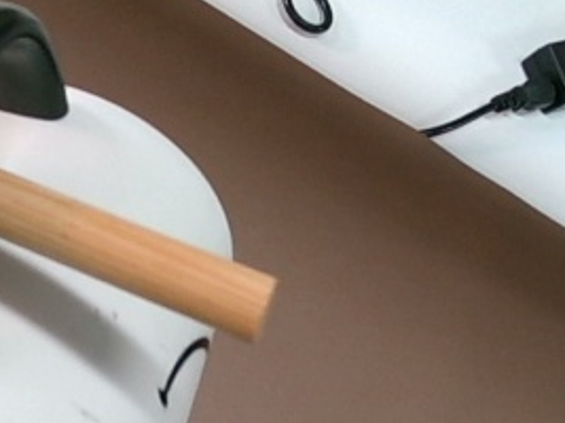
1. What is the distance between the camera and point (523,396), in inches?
21.0
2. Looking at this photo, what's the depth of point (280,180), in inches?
19.9
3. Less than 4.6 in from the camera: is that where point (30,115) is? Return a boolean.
false
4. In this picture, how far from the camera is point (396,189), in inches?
21.3
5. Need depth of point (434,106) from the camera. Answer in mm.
588
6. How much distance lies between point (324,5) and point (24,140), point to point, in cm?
44.1
